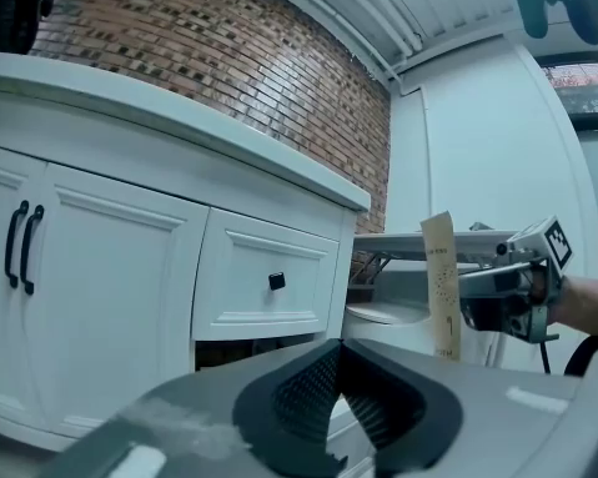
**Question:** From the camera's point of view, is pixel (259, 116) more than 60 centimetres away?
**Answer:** Yes.

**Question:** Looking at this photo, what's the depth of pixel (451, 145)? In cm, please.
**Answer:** 95.6 centimetres.

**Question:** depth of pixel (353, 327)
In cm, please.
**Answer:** 72.6 centimetres.

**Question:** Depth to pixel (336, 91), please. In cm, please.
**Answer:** 107.8 centimetres.

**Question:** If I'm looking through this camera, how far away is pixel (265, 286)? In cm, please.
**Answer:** 35.3 centimetres.

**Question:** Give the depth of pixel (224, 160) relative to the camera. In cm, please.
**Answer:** 31.4 centimetres.

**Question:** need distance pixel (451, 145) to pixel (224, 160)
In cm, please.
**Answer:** 141.6 centimetres.

